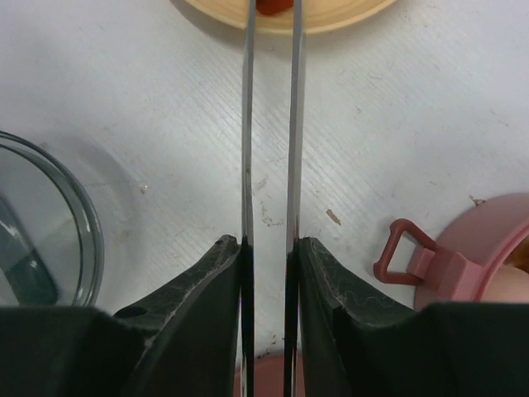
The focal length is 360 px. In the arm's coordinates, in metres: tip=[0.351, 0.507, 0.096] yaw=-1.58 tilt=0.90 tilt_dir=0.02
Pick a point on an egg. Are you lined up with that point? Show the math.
Egg: pixel (516, 287)
Spot straight below the gripper: (274, 229)
Gap right in the image ≈ 0.128 m
Gap up in the image ≈ -0.027 m
Image right, in the arm's axes = (cos(yaw), sin(yaw)) = (cos(-1.58), sin(-1.58)) = (-0.009, -1.000)
Image up, in the arm's axes = (-sin(yaw), cos(yaw)) = (1.000, -0.009)
Move = gap right × image right + gap up × image up = 0.128 × (-0.009, -1.000) + (-0.027) × (1.000, -0.009) = (-0.028, -0.128) m
New position = tip + move = (0.351, 0.507) + (-0.028, -0.128) = (0.323, 0.379) m
Length of the move = √((-0.028)² + (-0.128)²) = 0.131 m
Lined up (within 0.02 m)? 0.131 ≥ 0.02, so no
